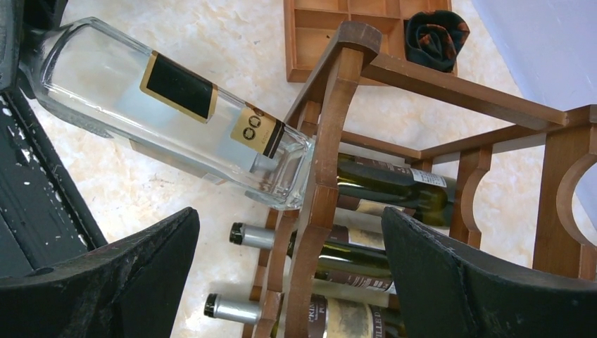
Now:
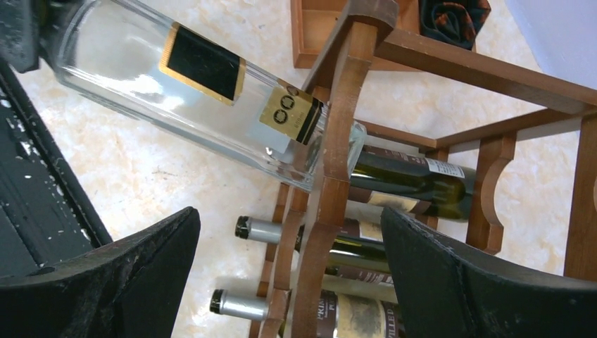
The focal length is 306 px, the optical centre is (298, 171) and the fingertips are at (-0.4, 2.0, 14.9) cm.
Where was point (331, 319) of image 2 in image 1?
[321, 321]
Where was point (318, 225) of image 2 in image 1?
[310, 229]
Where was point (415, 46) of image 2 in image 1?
[397, 69]
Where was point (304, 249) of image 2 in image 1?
[296, 254]
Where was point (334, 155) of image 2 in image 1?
[325, 165]
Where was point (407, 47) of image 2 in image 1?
[390, 69]
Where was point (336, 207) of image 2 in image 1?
[326, 213]
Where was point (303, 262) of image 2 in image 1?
[295, 265]
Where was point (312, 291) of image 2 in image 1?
[304, 289]
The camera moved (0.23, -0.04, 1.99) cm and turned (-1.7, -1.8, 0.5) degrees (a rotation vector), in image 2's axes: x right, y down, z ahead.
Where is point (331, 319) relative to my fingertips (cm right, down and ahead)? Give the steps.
Match in image 1: (321, 321)
Lens distortion: small
Without the rotation = (321, 321) rotated by (1.7, 1.8, -0.5) degrees = (332, 310)
Disparity in y = 310 - 319 = -9 px, too small to triangulate
Depth by eye ≈ 35.4 cm
Right of the camera ≈ 3.9 cm
Down from the camera ≈ 17.3 cm
Offset = (right, down, depth) - fingertips = (3.9, 17.3, 35.4) - (-0.4, 2.0, 14.9) = (4.3, 15.3, 20.5) cm
Would closing now pinch that exact spot? no
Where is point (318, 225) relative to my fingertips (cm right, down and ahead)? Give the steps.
Match in image 1: (310, 229)
Lens distortion: small
Without the rotation = (310, 229) rotated by (1.7, 1.8, -0.5) degrees = (320, 220)
Disparity in y = 220 - 225 = -5 px, too small to triangulate
Depth by eye ≈ 17.1 cm
Right of the camera = (x - centre x) * depth / focal length = (318 - 298) * 17.1 / 306 = 1.1 cm
Down from the camera = (y - centre y) * depth / focal length = (225 - 171) * 17.1 / 306 = 3.0 cm
Offset = (right, down, depth) - fingertips = (1.1, 3.0, 17.1) - (-0.4, 2.0, 14.9) = (1.5, 1.0, 2.2) cm
Would closing now pinch that exact spot? no
